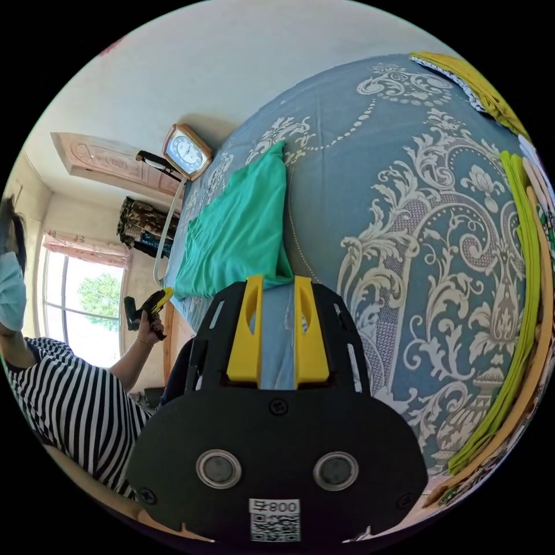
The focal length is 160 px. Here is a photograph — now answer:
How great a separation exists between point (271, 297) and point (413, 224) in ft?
0.729

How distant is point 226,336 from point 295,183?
305mm

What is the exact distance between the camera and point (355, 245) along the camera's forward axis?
18.3cm

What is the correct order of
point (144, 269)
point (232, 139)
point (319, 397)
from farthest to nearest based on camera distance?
point (144, 269), point (232, 139), point (319, 397)

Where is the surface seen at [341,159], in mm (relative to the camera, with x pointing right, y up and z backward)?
(105, 206, -212)

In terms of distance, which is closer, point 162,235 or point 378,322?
point 378,322

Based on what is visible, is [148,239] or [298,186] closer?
[298,186]

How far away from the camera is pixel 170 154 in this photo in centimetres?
83.3

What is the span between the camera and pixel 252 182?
1.102ft

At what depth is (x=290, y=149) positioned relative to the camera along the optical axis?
316mm

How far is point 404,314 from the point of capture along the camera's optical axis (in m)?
0.132

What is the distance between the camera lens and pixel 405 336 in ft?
0.414

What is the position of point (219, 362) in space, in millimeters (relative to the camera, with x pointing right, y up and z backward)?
(-26, -34, -63)

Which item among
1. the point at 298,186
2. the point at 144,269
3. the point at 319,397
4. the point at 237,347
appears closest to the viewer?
the point at 319,397

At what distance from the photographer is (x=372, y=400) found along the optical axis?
0.044 m

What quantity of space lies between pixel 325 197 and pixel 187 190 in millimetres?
1334

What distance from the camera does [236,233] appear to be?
345 mm

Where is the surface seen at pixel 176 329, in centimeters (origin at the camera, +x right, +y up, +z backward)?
(-215.7, -97.1, -291.6)

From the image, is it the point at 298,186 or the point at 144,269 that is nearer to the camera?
the point at 298,186

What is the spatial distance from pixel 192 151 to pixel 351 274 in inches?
50.07

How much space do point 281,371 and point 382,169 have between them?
1.059ft

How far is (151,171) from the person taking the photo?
47.66 inches

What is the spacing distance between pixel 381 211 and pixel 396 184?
0.047 meters
